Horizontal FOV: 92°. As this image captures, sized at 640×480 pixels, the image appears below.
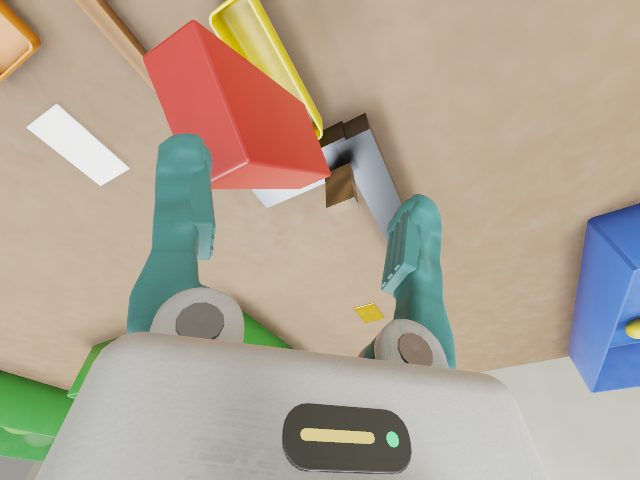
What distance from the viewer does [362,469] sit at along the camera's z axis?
4.1cm

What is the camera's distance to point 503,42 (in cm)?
38.3

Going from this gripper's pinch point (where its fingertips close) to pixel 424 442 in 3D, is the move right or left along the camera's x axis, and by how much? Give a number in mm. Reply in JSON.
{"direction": "right", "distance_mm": 20}

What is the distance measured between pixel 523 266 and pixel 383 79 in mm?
555

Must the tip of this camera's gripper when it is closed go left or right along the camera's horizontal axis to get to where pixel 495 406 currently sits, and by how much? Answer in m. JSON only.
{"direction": "right", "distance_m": 0.035}

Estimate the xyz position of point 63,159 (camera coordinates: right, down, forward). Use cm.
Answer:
(-41.4, -13.0, 49.5)

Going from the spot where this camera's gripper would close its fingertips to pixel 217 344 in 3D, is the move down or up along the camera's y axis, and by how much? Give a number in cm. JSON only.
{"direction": "down", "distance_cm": 3.7}

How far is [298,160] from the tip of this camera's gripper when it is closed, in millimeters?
121

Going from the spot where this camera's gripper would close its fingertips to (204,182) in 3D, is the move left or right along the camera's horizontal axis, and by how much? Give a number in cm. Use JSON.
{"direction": "left", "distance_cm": 3.1}

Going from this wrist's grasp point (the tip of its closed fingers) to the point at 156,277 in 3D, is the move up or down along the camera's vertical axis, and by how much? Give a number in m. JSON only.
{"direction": "down", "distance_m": 0.029}

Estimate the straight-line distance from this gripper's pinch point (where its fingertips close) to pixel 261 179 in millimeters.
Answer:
99

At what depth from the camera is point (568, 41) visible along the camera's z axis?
15.06 inches

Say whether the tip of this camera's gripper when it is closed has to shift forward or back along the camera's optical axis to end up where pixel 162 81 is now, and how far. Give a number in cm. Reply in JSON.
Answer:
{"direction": "forward", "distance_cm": 4.7}

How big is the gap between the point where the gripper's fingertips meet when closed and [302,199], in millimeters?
441

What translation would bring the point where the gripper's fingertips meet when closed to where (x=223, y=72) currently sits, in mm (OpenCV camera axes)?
(-48, -71, 46)

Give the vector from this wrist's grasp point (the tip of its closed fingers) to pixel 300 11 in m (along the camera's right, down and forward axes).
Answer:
(-0.018, -0.246, 0.237)

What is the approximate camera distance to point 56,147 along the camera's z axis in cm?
47.6

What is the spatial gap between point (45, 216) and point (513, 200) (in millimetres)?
877

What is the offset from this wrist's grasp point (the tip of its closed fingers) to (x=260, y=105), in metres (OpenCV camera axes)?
(-0.035, -0.068, 0.080)

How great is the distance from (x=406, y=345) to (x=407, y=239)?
1.62 inches
